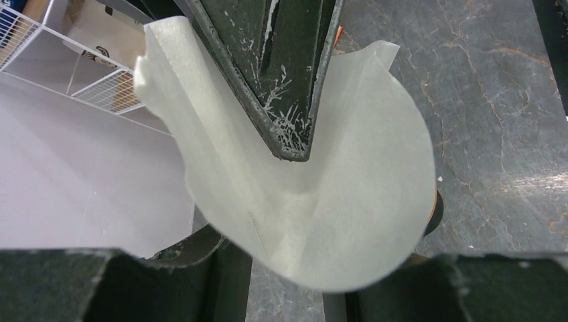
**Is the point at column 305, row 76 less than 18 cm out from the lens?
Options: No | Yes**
Yes

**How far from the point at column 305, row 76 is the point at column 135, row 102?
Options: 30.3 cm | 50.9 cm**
50.9 cm

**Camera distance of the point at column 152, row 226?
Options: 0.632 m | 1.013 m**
0.632 m

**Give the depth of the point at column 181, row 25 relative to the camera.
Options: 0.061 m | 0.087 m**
0.087 m

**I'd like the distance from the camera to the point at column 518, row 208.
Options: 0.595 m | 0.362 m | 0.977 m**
0.362 m

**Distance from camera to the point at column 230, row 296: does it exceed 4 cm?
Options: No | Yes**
Yes

